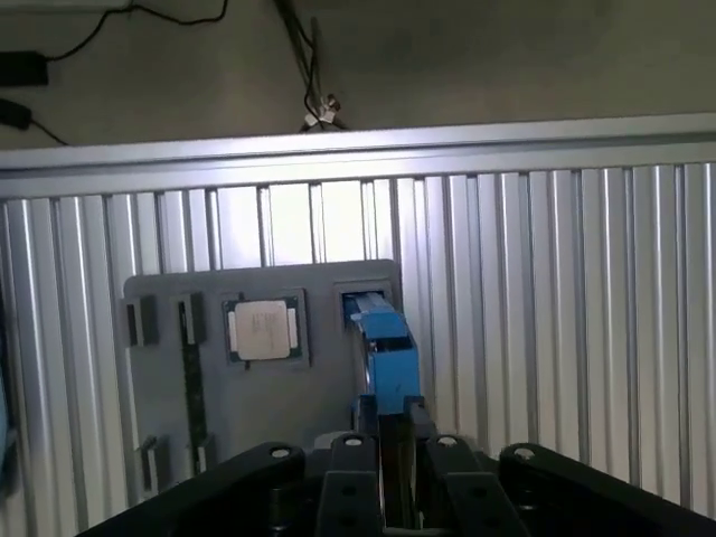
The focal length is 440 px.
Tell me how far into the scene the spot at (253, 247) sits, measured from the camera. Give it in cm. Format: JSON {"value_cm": 33.3}
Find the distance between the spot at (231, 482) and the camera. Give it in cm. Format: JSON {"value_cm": 8.9}
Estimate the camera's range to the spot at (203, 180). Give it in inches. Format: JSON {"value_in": 13.0}
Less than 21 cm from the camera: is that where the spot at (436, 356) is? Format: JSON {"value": false}
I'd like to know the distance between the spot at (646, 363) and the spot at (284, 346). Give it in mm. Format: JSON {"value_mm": 279}
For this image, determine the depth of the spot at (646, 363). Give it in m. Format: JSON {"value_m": 0.340}
